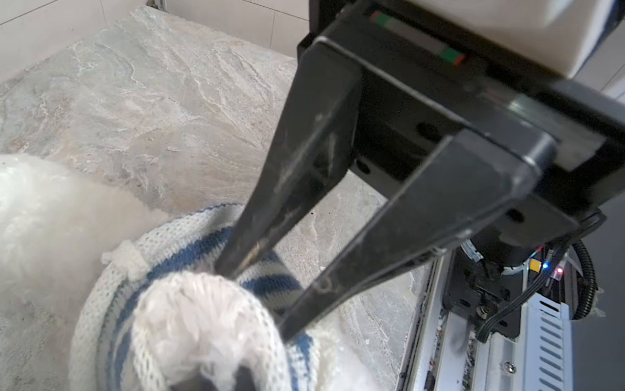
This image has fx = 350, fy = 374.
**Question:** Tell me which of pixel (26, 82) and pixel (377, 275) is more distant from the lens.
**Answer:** My answer is pixel (26, 82).

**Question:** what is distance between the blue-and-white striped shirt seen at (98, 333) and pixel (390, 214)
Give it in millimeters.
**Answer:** ~99 mm

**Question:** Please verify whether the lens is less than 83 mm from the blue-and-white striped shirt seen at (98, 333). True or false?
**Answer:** False

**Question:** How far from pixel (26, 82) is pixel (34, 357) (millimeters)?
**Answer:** Best guess: 460 mm.

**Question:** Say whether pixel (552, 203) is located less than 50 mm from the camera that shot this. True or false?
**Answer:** False

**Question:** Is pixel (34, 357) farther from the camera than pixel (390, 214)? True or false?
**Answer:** True

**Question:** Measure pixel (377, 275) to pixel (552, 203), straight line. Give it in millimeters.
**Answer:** About 60 mm, straight-line.

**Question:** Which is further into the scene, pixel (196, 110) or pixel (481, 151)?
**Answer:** Pixel (196, 110) is deeper.

